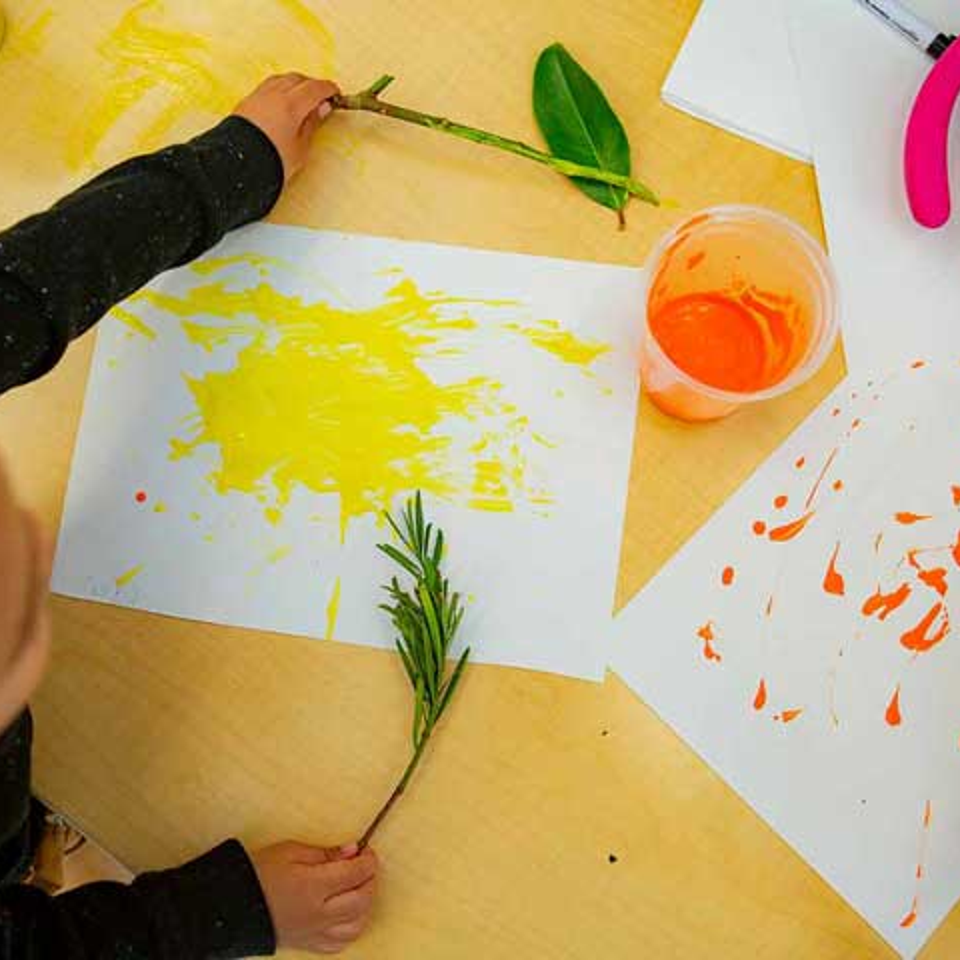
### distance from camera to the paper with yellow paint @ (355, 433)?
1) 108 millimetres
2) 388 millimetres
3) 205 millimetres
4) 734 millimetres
4

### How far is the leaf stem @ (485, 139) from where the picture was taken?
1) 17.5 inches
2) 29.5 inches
2

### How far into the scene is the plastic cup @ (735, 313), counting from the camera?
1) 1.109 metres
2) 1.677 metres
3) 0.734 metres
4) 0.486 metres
3

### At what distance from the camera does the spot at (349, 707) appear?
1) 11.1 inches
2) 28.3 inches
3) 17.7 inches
2

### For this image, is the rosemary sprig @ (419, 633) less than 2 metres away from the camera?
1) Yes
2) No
1

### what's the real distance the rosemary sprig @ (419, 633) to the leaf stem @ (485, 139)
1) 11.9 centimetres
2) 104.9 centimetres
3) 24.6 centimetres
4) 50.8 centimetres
3

